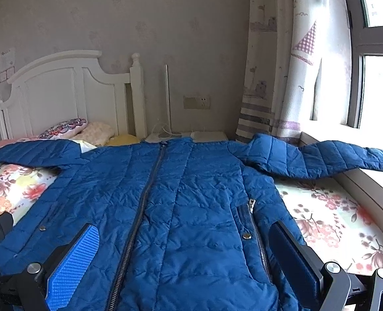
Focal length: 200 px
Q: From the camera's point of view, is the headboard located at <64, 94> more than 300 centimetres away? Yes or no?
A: No.
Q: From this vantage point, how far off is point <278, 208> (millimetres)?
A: 329 millimetres.
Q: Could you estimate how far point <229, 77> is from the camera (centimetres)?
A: 112.3 centimetres.
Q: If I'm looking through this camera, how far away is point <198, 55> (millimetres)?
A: 1077 millimetres.
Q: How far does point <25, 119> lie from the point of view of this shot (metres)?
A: 1.162 metres.
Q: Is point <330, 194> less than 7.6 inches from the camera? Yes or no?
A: No.
